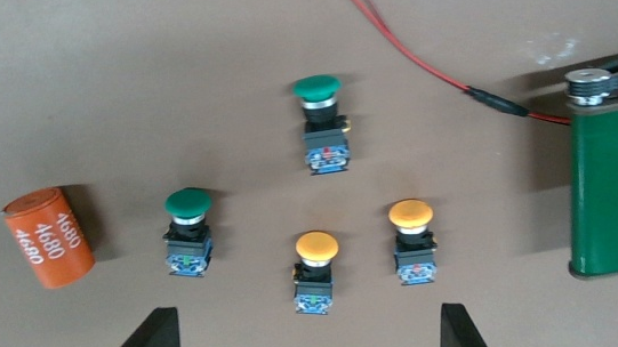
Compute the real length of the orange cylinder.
Approx. 89 millimeters.
